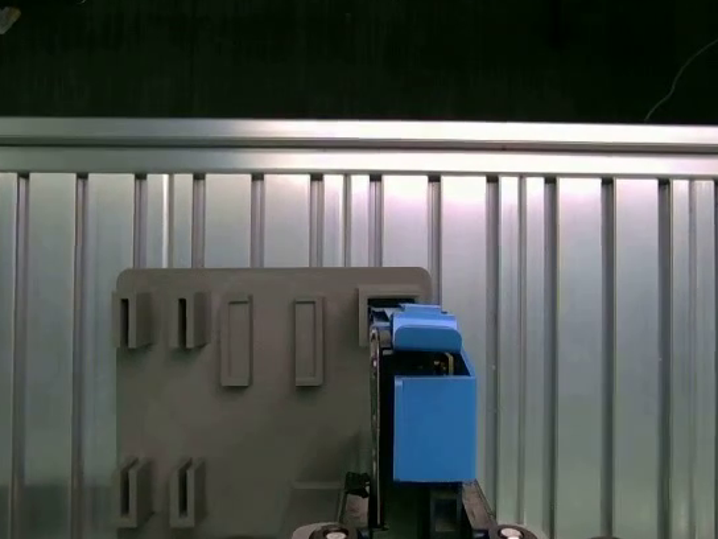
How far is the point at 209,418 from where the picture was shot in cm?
34.6

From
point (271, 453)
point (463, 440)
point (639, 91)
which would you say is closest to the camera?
point (463, 440)

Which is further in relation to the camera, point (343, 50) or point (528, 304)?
point (343, 50)

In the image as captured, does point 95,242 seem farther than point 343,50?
No

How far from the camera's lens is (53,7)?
3.829 feet

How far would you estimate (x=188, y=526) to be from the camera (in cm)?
32.4

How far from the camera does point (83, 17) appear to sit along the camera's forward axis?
45.90 inches

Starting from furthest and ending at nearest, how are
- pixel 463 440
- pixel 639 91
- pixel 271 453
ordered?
pixel 639 91 > pixel 271 453 > pixel 463 440

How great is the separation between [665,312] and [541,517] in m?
0.164

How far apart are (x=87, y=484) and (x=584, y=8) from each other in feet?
4.195

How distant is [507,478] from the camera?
348mm

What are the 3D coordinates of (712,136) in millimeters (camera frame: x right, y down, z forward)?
(244, -92, 348)

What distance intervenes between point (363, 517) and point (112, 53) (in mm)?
1289

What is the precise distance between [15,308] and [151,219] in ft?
0.356

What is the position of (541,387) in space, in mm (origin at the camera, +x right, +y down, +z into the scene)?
(125, 81, 349)

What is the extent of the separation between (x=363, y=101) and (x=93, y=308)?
0.900 m

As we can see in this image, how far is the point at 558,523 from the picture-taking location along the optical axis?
1.138ft

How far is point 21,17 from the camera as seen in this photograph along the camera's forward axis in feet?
3.835

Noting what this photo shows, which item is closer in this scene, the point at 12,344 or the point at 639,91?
the point at 12,344

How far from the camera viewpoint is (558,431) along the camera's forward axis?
0.348 metres

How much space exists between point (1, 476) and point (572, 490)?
0.384 m

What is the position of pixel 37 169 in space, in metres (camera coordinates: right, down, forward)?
(-0.216, -0.067, 0.358)

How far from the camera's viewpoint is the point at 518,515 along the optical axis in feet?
1.141
